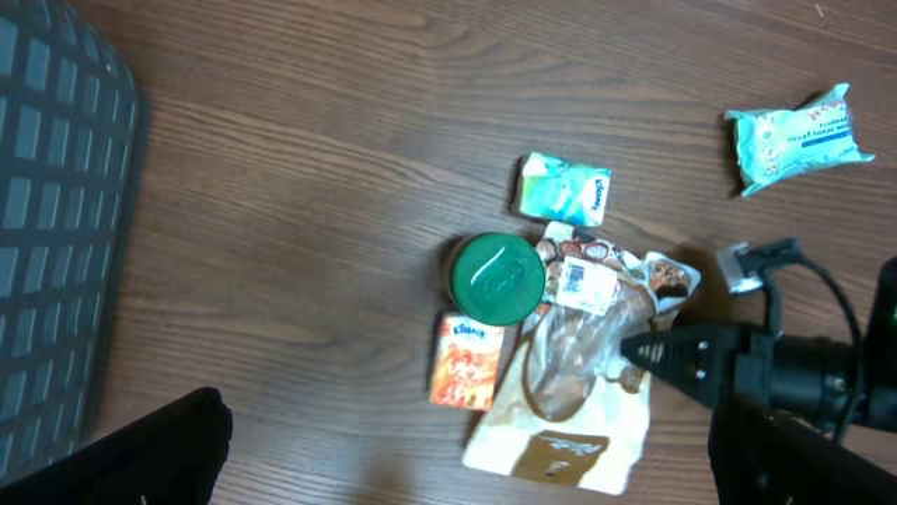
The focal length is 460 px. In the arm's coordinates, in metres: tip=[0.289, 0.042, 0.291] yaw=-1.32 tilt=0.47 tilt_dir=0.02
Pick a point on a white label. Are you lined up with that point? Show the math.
White label: at (586, 289)
Going straight down, the gripper lands at: (408, 291)
Error right in the picture ≈ 0.149 m
Error up in the picture ≈ 0.004 m
Picture right, in the arm's axes = (cos(yaw), sin(yaw)) = (cos(-1.32), sin(-1.32)) = (0.248, -0.969)
Picture up, in the arm's axes = (-sin(yaw), cos(yaw)) = (0.969, 0.248)
Move = error right × picture right + error up × picture up = 0.149 × (0.248, -0.969) + 0.004 × (0.969, 0.248) = (0.041, -0.143) m
Goal = tip + move = (0.289, 0.042) + (0.041, -0.143) = (0.330, -0.101) m
Length of the move = √(0.041² + (-0.143)²) = 0.149 m
Lined up (within 0.02 m)? 0.149 ≥ 0.02, so no
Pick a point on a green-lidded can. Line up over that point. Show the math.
Green-lidded can: at (494, 265)
Going straight down, the gripper lands at: (408, 291)
Error right in the picture ≈ 0.055 m
Error up in the picture ≈ 0.025 m
Picture right, in the arm's axes = (cos(yaw), sin(yaw)) = (cos(-1.32), sin(-1.32)) = (0.248, -0.969)
Picture up, in the arm's axes = (-sin(yaw), cos(yaw)) = (0.969, 0.248)
Move = error right × picture right + error up × picture up = 0.055 × (0.248, -0.969) + 0.025 × (0.969, 0.248) = (0.038, -0.047) m
Goal = tip + move = (0.289, 0.042) + (0.038, -0.047) = (0.327, -0.005) m
Length of the move = √(0.038² + (-0.047)²) = 0.060 m
Lined up already (within 0.02 m)? 0.060 ≥ 0.02, so no
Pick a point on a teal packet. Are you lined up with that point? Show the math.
Teal packet: at (792, 142)
Going straight down, the gripper lands at: (408, 291)
Error right in the picture ≈ 0.327 m
Error up in the picture ≈ 0.133 m
Picture right, in the arm's axes = (cos(yaw), sin(yaw)) = (cos(-1.32), sin(-1.32)) = (0.248, -0.969)
Picture up, in the arm's axes = (-sin(yaw), cos(yaw)) = (0.969, 0.248)
Move = error right × picture right + error up × picture up = 0.327 × (0.248, -0.969) + 0.133 × (0.969, 0.248) = (0.210, -0.284) m
Goal = tip + move = (0.289, 0.042) + (0.210, -0.284) = (0.499, -0.242) m
Length of the move = √(0.210² + (-0.284)²) = 0.353 m
Lined up (within 0.02 m)? 0.353 ≥ 0.02, so no
